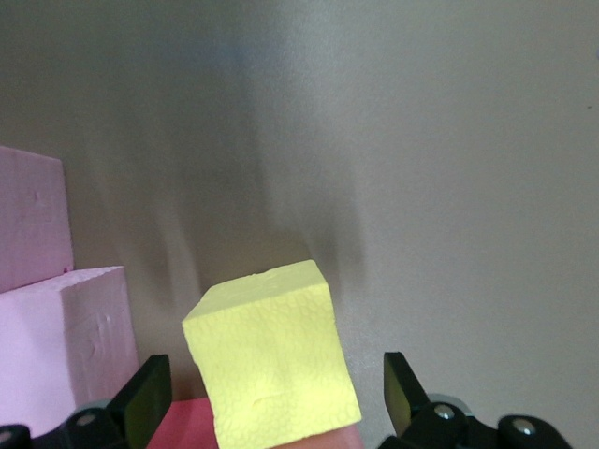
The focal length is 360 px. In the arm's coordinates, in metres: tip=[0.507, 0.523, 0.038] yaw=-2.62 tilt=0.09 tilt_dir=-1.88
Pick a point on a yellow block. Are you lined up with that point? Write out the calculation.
Yellow block: pixel (271, 365)
Going straight down, the gripper lands at: (277, 357)
Error right in the picture ≈ -0.002 m
Error up in the picture ≈ 0.008 m (as if seen from straight overhead; perspective puts the point's pixel below the landing spot)
Picture right, in the arm's axes = (cos(yaw), sin(yaw)) = (cos(-2.62), sin(-2.62)) = (-0.867, -0.498)
Picture up, in the arm's axes = (-sin(yaw), cos(yaw)) = (0.498, -0.867)
Move = error right * picture right + error up * picture up = -0.002 * (-0.867, -0.498) + 0.008 * (0.498, -0.867) = (0.006, -0.006) m
Target = tip + move = (0.507, 0.523) + (0.006, -0.006) = (0.513, 0.517) m
Distance to move = sqrt(0.006^2 + (-0.006)^2) = 0.008 m
Lined up (within 0.02 m)? 0.008 < 0.02, so yes
